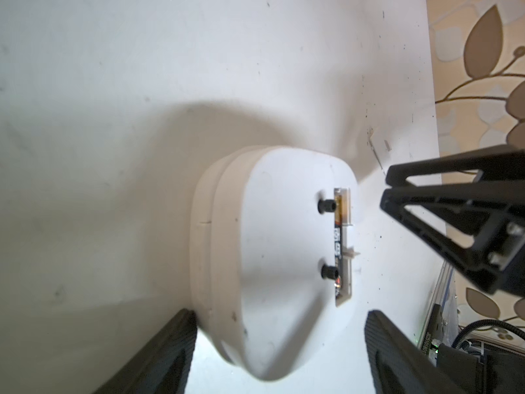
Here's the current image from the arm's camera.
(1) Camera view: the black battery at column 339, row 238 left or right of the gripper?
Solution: Right, judging by the image.
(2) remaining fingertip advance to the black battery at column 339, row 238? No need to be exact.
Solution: I'd say 2 in.
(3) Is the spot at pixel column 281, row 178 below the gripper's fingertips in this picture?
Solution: No.
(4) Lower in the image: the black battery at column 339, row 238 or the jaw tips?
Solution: The jaw tips are lower in the image.
